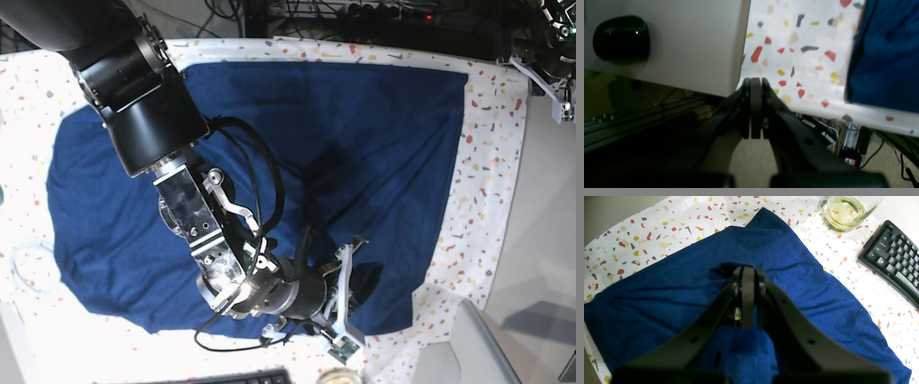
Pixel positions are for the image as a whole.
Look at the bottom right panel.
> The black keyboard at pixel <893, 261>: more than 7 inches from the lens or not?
Yes.
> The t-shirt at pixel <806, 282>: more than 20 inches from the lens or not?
No.
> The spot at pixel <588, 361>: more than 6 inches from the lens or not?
Yes.
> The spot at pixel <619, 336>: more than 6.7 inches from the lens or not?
Yes.
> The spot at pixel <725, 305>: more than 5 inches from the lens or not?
No.
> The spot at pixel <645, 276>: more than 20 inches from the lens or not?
No.
